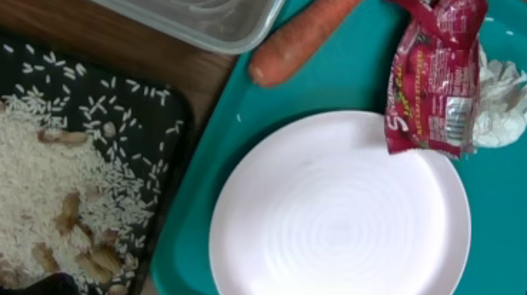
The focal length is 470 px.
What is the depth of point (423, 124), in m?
0.306
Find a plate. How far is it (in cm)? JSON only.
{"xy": [342, 223], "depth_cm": 33.6}
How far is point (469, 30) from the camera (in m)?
0.301
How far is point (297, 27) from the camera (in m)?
0.293
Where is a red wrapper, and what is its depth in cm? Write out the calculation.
Pixel: (434, 83)
Edges: (394, 57), (477, 57)
Size in pixels = 477 − 394 = 83 px
True size ≈ 5.4 cm
Depth = focal length × true size / size in pixels = 470 × 5.4 / 83 = 30.6 cm
